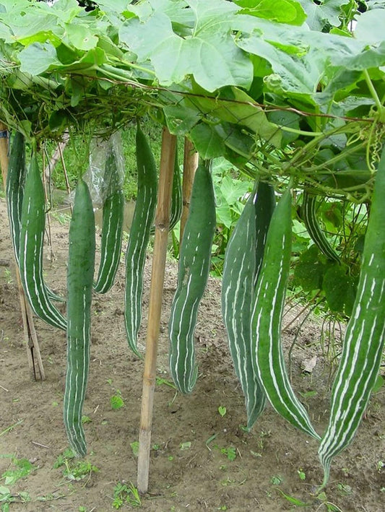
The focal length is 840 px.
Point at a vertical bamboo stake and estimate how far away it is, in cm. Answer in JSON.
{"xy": [154, 304], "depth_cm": 171.3}
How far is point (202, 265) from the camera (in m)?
1.478
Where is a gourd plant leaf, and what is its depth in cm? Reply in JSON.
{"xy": [339, 289], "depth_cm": 190.3}
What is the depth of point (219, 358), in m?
2.341
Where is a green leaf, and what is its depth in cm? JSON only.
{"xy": [180, 50], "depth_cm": 122.4}
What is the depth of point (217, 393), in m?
2.173
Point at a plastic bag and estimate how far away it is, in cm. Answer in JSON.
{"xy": [104, 169], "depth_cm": 180.6}
